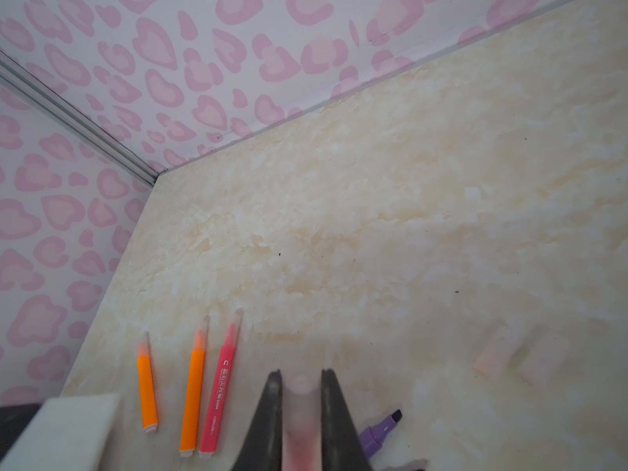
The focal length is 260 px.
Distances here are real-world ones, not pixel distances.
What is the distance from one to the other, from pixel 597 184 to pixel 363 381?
24.0cm

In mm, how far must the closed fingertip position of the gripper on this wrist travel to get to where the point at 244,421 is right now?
221

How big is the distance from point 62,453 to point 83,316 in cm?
66.2

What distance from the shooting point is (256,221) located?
1.290 feet

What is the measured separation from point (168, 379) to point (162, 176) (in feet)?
1.55

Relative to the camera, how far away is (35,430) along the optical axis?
0.07 meters

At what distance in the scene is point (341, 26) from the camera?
1.261 feet

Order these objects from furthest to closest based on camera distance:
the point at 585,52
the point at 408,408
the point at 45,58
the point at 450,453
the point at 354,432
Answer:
the point at 45,58
the point at 585,52
the point at 408,408
the point at 450,453
the point at 354,432

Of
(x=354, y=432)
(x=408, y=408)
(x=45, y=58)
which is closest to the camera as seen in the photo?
(x=354, y=432)

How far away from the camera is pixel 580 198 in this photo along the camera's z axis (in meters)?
0.22

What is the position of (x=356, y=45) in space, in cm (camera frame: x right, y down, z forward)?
(6.2, -26.8, 40.3)

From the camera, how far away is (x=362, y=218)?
30.9cm

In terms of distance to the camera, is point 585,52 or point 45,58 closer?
point 585,52

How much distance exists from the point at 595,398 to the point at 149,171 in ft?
2.74

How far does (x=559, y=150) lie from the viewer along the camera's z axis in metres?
0.25

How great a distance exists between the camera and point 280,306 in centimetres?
30.6

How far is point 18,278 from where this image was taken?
0.46 m

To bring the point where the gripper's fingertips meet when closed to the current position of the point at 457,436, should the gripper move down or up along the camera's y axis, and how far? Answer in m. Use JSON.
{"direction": "down", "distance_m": 0.081}

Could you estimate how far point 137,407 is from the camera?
33.6 cm

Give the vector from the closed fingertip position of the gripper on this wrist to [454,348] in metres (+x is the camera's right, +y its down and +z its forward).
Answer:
(0.117, 0.033, 0.121)

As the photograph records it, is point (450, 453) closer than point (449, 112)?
Yes

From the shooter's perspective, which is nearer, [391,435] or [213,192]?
[391,435]

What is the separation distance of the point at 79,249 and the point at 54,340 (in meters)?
0.18

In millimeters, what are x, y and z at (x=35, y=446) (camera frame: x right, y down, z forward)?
(-70, 50, 62)

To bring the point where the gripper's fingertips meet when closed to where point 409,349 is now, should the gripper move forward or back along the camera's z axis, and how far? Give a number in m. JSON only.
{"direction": "forward", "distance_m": 0.134}

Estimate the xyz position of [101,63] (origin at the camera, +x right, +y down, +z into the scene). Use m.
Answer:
(-0.389, -0.295, 0.460)

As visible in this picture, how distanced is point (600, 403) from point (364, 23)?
1.452 feet
